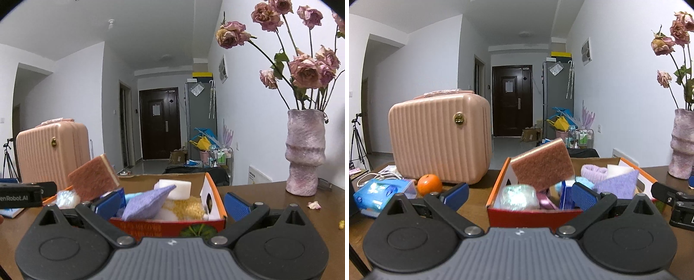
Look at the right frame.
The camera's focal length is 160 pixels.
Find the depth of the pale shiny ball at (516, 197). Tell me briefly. That's 22.3 cm.
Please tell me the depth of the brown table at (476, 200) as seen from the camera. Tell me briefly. 33.8 cm.
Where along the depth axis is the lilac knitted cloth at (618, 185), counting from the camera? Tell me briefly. Close to 21.5 cm.
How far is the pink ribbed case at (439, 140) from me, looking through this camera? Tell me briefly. It's 36.1 cm away.
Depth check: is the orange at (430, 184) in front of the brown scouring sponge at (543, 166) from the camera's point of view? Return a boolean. False
